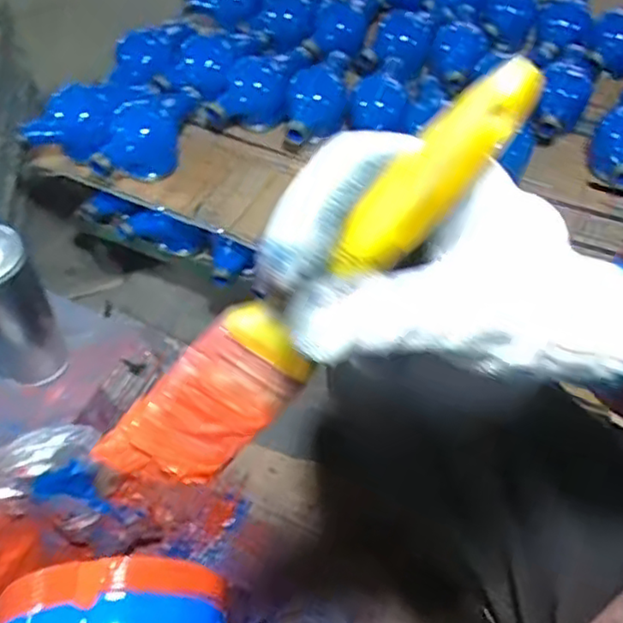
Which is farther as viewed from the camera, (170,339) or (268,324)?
(170,339)

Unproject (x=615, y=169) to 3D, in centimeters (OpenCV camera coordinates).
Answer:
(39.7, -18.6, 83.3)

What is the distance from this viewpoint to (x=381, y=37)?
98.8 centimetres

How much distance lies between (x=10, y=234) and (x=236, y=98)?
17.97 inches

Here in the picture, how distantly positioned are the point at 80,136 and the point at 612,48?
0.82m

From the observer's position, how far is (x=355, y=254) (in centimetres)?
19.1

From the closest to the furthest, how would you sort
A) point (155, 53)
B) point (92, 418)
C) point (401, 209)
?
point (401, 209), point (92, 418), point (155, 53)

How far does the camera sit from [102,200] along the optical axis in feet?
2.86

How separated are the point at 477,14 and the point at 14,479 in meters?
0.95

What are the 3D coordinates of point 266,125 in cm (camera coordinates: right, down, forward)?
(-6.5, -26.6, 91.9)

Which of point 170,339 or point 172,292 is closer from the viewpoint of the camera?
point 170,339

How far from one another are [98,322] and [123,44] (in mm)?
479

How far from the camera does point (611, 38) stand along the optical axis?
101.1 cm

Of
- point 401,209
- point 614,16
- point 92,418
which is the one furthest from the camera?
point 614,16

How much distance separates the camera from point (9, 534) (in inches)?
21.81

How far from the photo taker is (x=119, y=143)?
2.675 feet

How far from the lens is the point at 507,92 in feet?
0.58

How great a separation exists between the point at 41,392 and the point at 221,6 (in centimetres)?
70.4

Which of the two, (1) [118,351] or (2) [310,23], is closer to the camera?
(1) [118,351]

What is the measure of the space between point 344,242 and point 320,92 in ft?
2.42

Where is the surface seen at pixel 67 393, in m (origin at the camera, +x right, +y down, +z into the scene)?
(-0.234, 0.078, 0.630)

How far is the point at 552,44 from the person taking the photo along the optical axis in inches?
40.38

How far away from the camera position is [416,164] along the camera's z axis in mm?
186
